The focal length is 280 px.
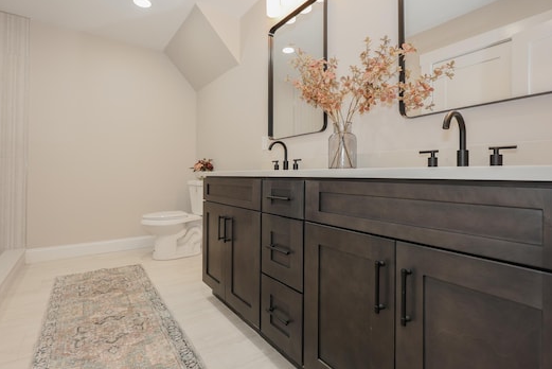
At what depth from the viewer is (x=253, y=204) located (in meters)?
1.49

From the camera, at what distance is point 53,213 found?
9.25ft

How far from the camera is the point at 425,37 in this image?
1.31 m

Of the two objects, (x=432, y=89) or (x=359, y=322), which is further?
(x=432, y=89)

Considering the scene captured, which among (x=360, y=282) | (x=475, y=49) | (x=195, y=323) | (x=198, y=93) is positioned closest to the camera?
(x=360, y=282)

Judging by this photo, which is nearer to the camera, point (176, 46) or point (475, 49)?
point (475, 49)

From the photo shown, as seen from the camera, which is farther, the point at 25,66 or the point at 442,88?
the point at 25,66

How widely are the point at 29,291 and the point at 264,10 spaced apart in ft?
9.46

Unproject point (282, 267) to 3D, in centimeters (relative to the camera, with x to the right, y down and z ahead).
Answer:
(2, 37, 130)

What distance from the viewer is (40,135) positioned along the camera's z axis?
2.73 meters

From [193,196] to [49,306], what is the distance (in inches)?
64.8

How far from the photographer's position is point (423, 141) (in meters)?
1.32

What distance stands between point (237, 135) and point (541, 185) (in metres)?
2.38

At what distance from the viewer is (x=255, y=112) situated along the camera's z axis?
8.11 feet

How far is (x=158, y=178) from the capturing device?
11.2 feet

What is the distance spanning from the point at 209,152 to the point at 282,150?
1.39 m

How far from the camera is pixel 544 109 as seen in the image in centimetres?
99

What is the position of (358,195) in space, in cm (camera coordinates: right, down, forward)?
(27, 3, 97)

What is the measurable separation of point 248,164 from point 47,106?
2.17m

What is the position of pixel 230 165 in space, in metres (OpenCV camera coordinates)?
(-0.48, -0.20, 2.90)

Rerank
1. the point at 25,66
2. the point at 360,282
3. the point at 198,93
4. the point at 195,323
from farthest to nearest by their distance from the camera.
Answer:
the point at 198,93 → the point at 25,66 → the point at 195,323 → the point at 360,282

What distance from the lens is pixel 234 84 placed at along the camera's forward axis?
2.75 metres

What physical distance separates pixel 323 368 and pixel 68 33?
371 cm
